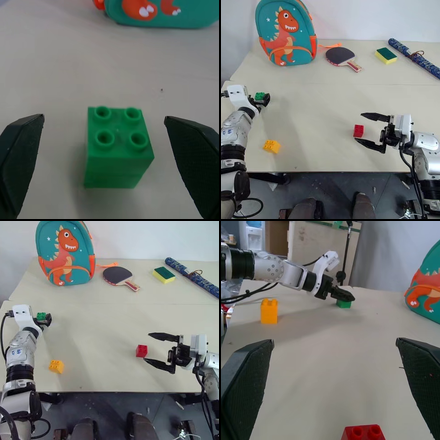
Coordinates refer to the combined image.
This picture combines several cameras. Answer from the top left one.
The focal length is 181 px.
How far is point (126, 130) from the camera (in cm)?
10.0
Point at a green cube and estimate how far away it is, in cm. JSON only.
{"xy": [118, 145], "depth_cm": 9.2}
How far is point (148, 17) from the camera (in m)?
0.27
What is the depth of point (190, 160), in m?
0.08
